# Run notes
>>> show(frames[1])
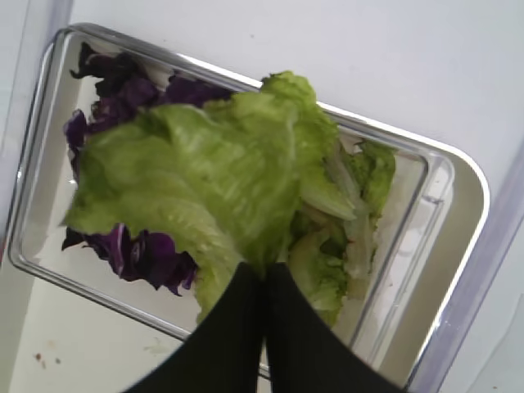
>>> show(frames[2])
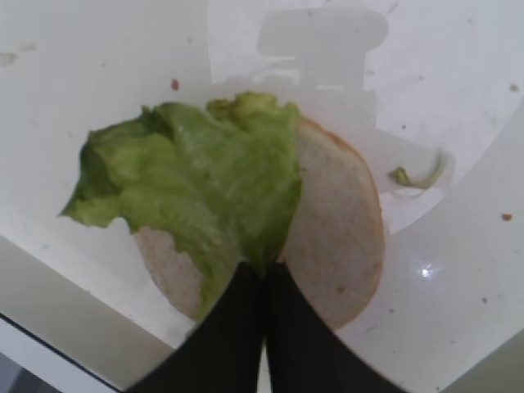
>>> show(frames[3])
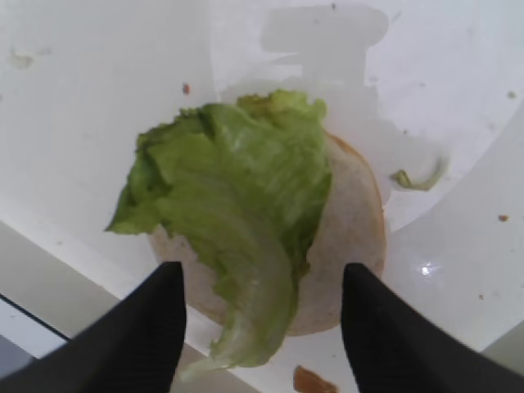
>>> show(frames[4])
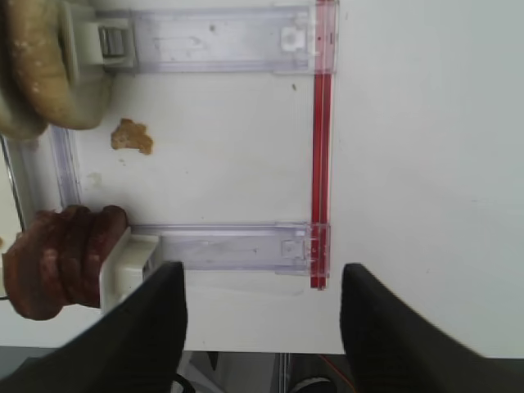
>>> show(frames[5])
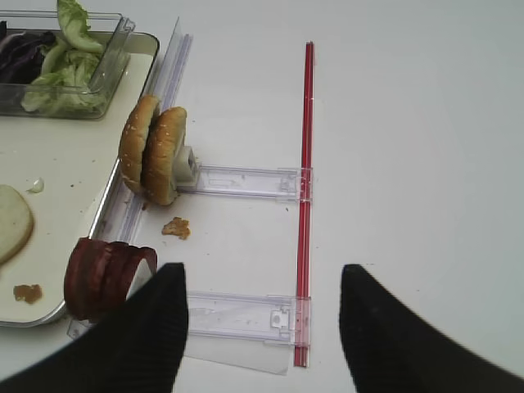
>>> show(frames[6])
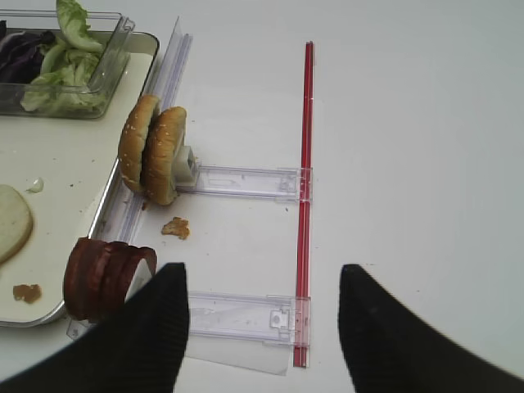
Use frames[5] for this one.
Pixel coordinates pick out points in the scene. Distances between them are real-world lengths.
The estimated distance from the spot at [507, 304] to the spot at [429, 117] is 21.2 cm.
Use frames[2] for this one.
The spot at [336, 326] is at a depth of 15.1 cm.
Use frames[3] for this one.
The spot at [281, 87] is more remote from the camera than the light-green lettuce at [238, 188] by 2.8 cm.
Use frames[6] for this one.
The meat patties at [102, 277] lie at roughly 28.7 cm from the camera.
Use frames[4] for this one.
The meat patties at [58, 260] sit 21.7 cm from the camera.
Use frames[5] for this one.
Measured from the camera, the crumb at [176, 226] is 37.5 cm away.
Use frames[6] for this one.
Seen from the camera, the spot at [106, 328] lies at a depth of 8.1 cm.
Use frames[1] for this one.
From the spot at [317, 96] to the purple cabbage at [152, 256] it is 13.2 cm.
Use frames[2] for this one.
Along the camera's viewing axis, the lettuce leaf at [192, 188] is 11.6 cm out.
